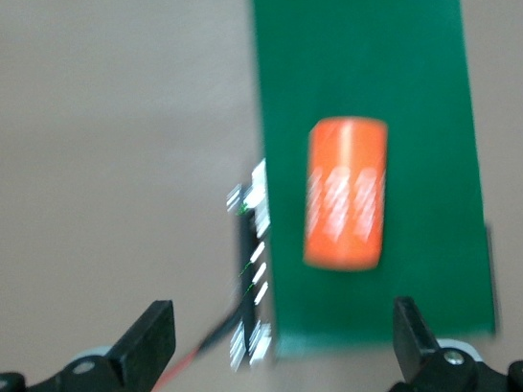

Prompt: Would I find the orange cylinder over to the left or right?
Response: Right

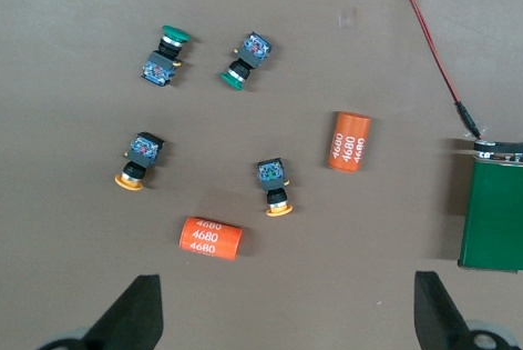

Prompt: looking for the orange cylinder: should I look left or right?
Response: Right

